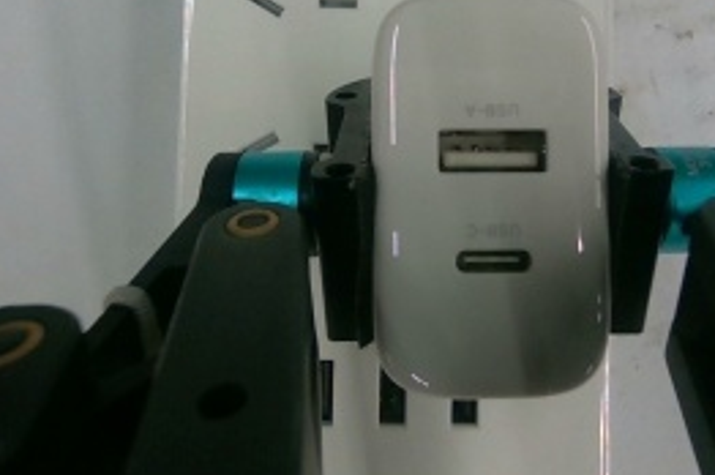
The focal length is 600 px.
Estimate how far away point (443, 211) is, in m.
0.088
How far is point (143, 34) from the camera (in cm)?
14.6
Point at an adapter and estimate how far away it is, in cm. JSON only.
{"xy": [489, 126], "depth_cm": 8.8}
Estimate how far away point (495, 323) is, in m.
0.087
